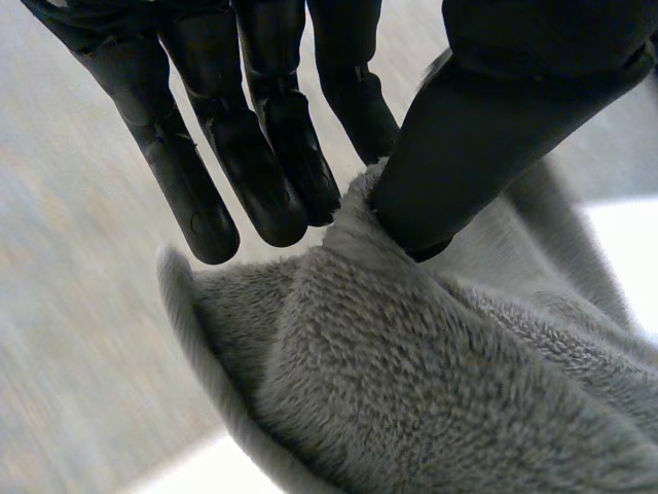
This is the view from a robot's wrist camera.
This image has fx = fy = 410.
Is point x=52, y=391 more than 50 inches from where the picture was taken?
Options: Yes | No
No
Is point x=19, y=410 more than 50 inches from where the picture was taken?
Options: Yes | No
No
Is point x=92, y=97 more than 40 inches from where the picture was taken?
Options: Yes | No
No
